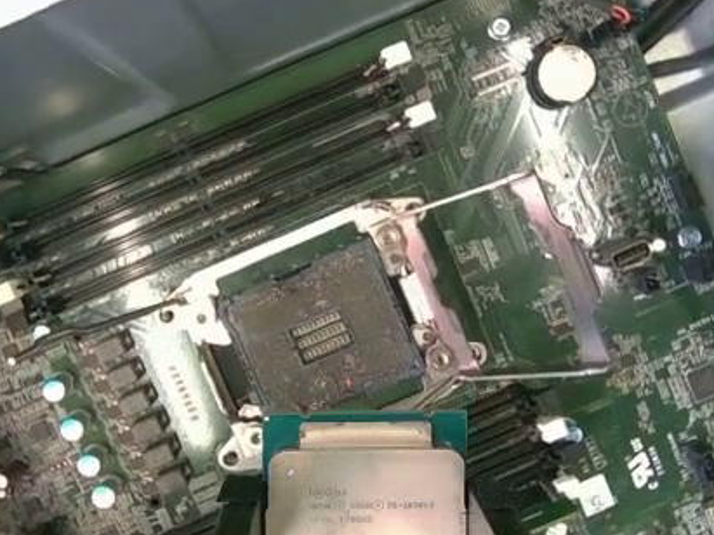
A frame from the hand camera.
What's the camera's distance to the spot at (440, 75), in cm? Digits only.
24.0

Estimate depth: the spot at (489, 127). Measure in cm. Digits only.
24.4

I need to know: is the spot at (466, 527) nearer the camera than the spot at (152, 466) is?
Yes.

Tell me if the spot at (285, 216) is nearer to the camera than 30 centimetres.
Yes.

